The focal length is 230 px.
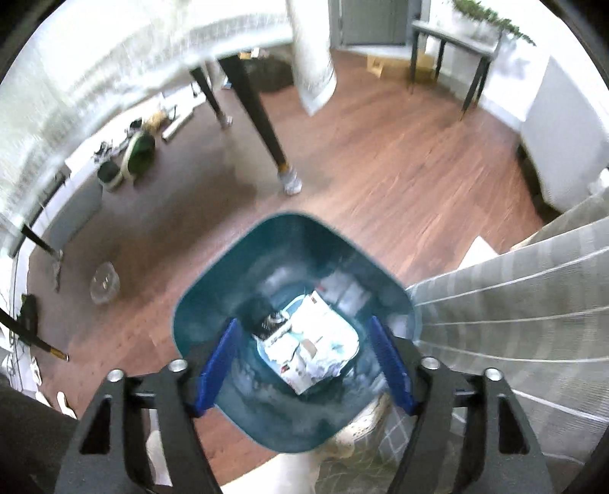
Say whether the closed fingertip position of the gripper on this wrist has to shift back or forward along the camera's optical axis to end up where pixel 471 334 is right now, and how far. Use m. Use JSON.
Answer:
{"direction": "forward", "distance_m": 0.059}

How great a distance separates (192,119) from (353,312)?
118.2 cm

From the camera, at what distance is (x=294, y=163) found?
71.7 centimetres

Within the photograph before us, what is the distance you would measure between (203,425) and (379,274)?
0.52 m

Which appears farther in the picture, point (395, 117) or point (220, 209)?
point (395, 117)

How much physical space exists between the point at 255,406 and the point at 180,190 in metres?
0.74

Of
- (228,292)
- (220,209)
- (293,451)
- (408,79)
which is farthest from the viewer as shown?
(408,79)

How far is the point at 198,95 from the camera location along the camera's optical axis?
1.05 m

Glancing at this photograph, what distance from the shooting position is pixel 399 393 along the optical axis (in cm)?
6.8

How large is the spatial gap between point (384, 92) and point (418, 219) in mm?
818

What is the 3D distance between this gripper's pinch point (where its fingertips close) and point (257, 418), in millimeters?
176

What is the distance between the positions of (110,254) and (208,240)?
17.43 inches

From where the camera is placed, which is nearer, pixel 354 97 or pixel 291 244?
pixel 291 244

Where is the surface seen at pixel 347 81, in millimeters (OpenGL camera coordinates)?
(238, 962, -1008)

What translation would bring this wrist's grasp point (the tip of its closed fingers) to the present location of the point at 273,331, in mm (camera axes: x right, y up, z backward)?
(-62, -111, -311)

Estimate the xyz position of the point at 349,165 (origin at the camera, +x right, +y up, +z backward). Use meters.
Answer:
(0.144, 0.288, -0.695)

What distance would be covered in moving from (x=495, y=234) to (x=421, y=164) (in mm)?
342

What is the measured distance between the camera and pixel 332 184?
0.66m

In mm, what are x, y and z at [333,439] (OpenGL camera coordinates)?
(61, -381, -371)

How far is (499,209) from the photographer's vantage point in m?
0.58

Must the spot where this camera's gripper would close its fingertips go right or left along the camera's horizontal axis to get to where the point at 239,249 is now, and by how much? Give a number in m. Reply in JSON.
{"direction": "left", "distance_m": 0.078}

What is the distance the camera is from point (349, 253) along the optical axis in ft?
0.89

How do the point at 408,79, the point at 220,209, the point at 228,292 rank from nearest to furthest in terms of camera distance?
the point at 228,292 → the point at 220,209 → the point at 408,79

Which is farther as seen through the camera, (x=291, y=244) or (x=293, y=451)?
(x=291, y=244)

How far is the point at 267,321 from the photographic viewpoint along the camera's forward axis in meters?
0.46

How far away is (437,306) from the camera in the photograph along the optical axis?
0.24m

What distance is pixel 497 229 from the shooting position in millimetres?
553
